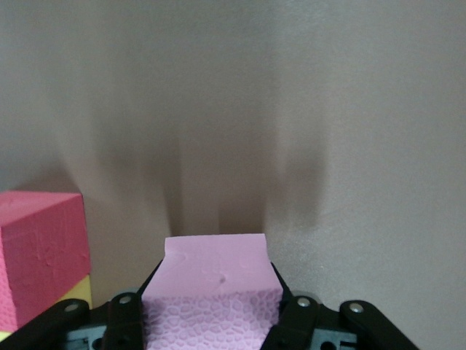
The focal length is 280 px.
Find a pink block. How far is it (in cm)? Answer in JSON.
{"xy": [212, 294], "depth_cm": 11.4}
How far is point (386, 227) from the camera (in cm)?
17.1
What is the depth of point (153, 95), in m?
0.17
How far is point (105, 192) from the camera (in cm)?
19.2
